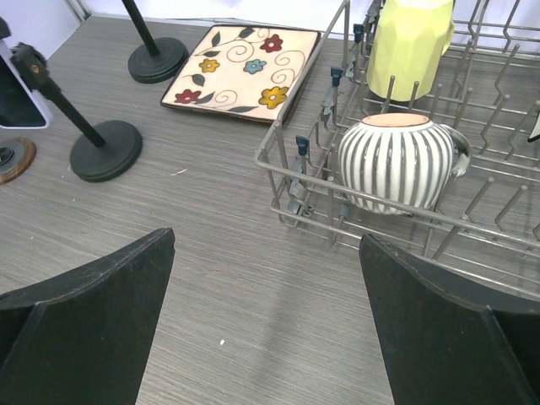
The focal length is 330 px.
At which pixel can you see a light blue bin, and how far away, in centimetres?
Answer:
Not in the image
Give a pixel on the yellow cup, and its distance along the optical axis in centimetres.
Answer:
<409, 42>, 35.4 centimetres
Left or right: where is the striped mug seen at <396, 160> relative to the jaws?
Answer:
right
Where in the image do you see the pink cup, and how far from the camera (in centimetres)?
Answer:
Pink cup not visible
